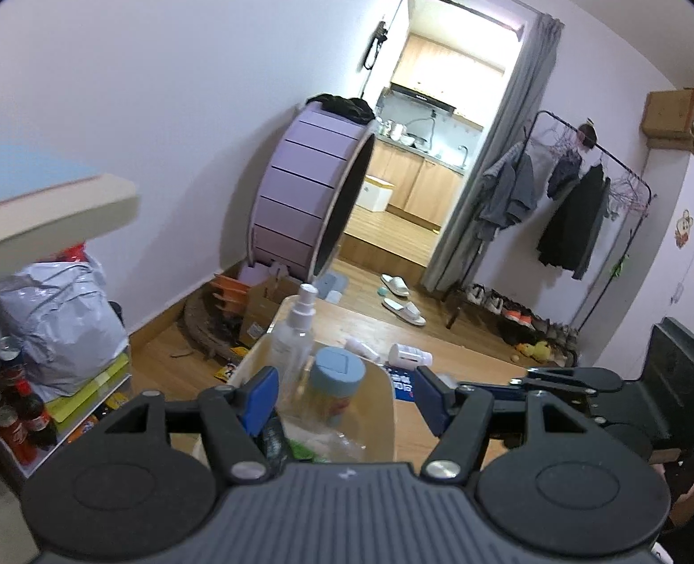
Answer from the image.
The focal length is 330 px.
> What is the depth value of pixel x=578, y=104, in centimeters?
164 cm
> Between pixel x=587, y=278 and pixel x=288, y=121, which is further from where the shot was taken?
pixel x=587, y=278
> Depth reading at pixel x=246, y=456, in centimeters?
6 cm
> Say whether pixel x=432, y=71 sits closer to the lens than pixel x=125, y=174 does. Return a boolean.
false
> From where this photo was taken, how far away is pixel x=207, y=113, in centimeters?
80 cm
> Estimate how far pixel x=246, y=456 lies from pixel x=125, y=174 in the physical scene. (in centimeters)
78 cm
